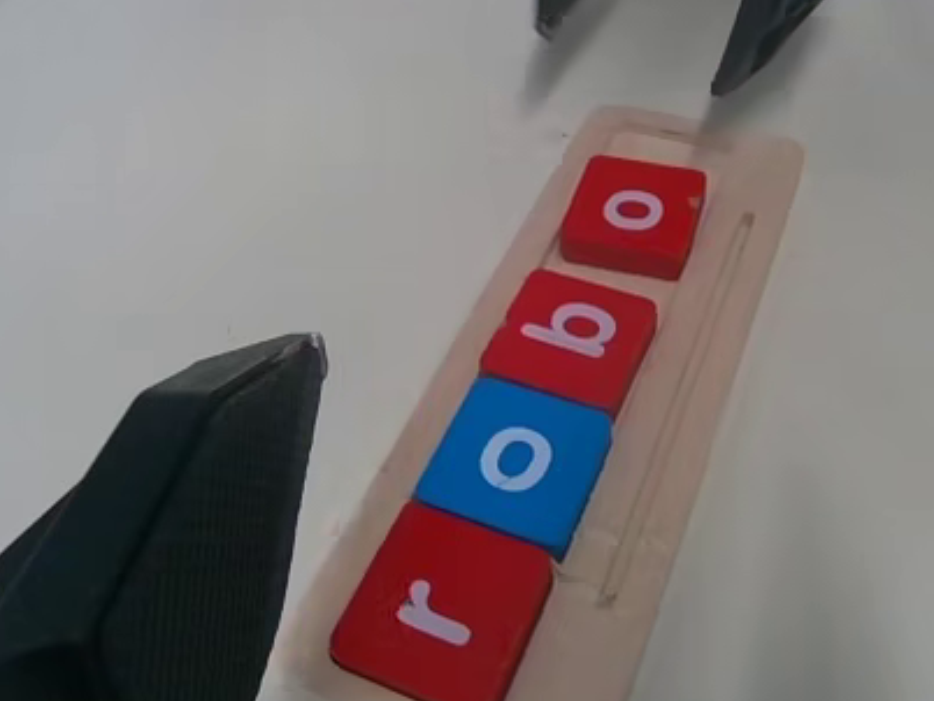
Carrying the red block near [435, 625] to the red tile means a horizontal move to the right in the frame.
To get the red block near [435, 625] to the position of the blue block near [519, 460], move it in camera terms 1.3 centimetres to the right, 2.5 centimetres up and 2.0 centimetres forward.
